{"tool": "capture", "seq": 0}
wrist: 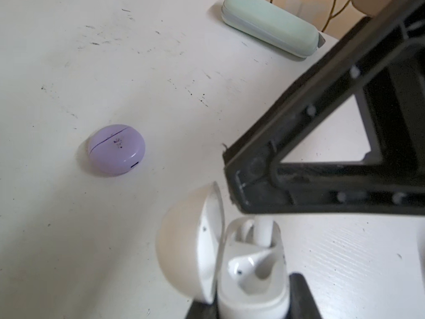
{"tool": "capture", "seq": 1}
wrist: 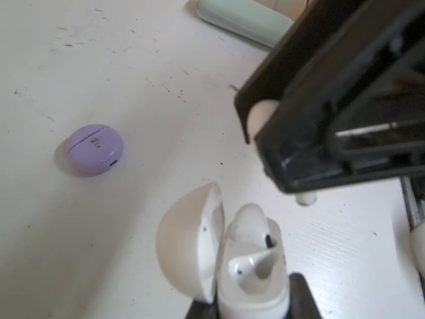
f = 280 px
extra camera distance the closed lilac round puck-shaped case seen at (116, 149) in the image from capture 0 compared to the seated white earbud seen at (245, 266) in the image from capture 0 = 19.5 cm
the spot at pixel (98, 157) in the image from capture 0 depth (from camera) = 27.9 cm
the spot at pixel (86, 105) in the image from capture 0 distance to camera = 33.4 cm
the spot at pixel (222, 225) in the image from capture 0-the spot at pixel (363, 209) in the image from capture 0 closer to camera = the spot at pixel (363, 209) in the image from capture 0
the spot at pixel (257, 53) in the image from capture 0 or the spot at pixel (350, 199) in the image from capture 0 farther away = the spot at pixel (257, 53) in the image from capture 0
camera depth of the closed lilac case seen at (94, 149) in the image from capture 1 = 29.0 cm
